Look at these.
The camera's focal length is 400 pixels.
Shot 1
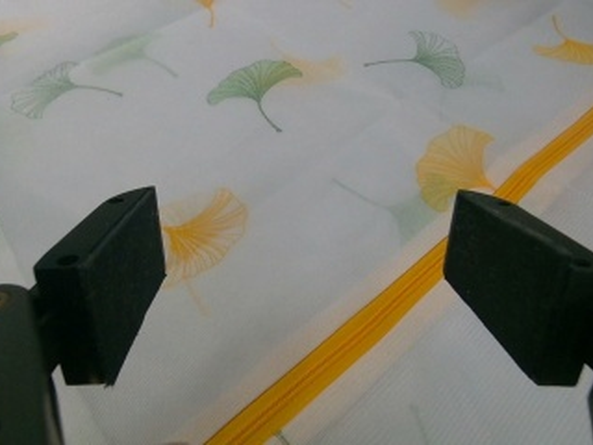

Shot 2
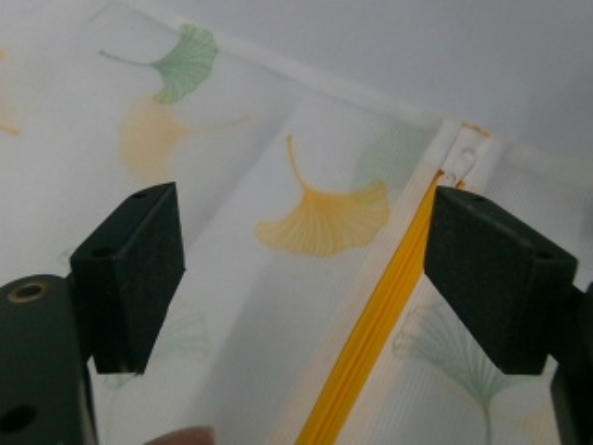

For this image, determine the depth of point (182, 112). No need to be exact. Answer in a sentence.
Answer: In camera coordinates, point (182, 112) has a depth of 19 cm.
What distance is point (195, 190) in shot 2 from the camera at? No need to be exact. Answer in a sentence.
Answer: Along the camera's viewing axis, point (195, 190) in shot 2 is 17 cm out.
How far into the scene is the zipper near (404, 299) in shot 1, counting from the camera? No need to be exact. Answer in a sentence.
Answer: In camera coordinates, the zipper near (404, 299) in shot 1 has a depth of 16 cm.
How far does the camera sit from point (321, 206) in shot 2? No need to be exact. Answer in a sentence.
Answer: The image puts point (321, 206) in shot 2 at a depth of 16 cm.
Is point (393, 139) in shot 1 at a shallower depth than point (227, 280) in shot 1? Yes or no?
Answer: No.
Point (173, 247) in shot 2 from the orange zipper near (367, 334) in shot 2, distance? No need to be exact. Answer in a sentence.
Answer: Measured in 3D, the distance from point (173, 247) in shot 2 to the orange zipper near (367, 334) in shot 2 is 8 cm.
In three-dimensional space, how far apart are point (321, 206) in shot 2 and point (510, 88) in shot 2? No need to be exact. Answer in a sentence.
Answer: From point (321, 206) in shot 2 to point (510, 88) in shot 2 it is 12 cm.
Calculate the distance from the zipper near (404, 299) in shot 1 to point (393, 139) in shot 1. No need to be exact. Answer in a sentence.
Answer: As the crow flies, the zipper near (404, 299) in shot 1 to point (393, 139) in shot 1 is 9 cm.
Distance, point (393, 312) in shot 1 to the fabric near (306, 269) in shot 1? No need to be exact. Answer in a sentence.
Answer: The actual distance between point (393, 312) in shot 1 and the fabric near (306, 269) in shot 1 is close to 4 cm.
